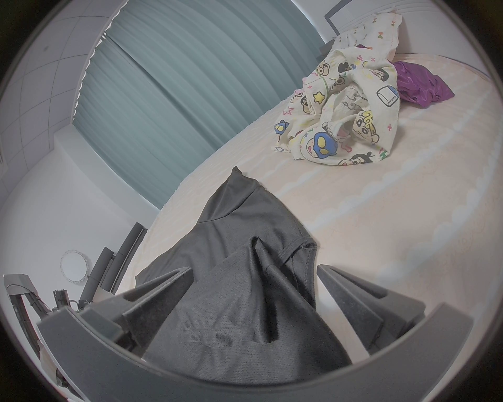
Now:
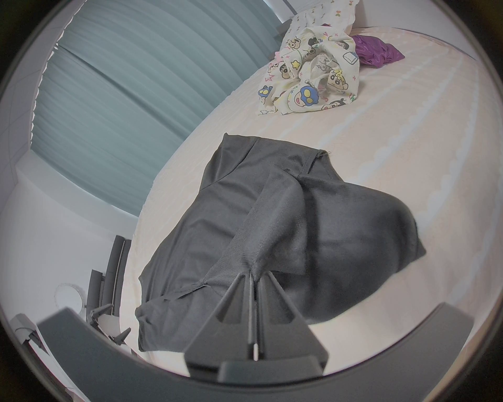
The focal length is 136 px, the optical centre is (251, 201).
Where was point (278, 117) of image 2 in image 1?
[289, 161]
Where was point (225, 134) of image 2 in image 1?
[235, 168]
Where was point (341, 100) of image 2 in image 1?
[367, 156]
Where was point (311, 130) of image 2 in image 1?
[315, 196]
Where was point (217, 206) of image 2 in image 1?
[203, 248]
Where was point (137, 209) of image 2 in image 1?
[161, 204]
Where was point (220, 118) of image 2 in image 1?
[246, 141]
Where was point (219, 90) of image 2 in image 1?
[256, 107]
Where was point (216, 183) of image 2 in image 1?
[210, 222]
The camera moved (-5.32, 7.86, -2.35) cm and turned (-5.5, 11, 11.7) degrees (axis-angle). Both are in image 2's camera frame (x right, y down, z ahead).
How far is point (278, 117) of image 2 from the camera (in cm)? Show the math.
Match in image 1: (289, 161)
Lens distortion: too large to triangulate
Depth by eye ≈ 27.0 cm
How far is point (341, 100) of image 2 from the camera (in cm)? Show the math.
Match in image 1: (367, 156)
Lens distortion: too large to triangulate
Depth by eye ≈ 17.8 cm
